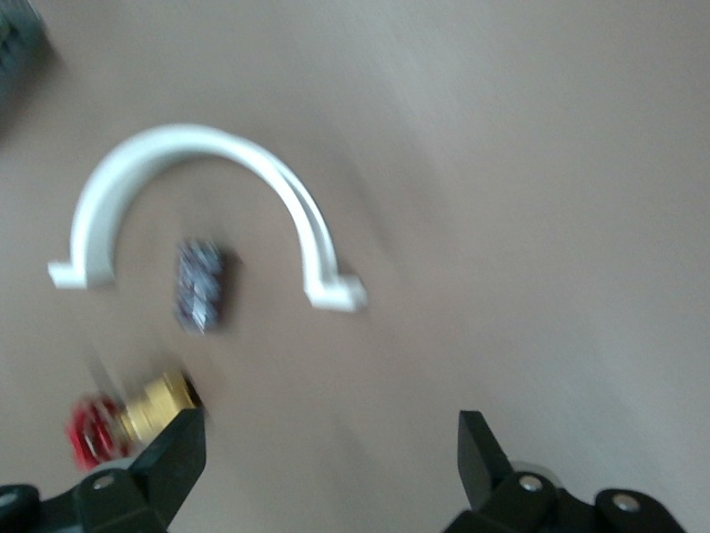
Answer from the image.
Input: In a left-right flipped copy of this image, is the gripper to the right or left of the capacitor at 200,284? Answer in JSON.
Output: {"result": "left"}
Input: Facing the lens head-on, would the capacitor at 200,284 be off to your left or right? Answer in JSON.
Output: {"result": "right"}
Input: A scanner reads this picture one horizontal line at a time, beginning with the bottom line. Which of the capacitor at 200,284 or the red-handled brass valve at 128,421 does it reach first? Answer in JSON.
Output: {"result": "the red-handled brass valve"}
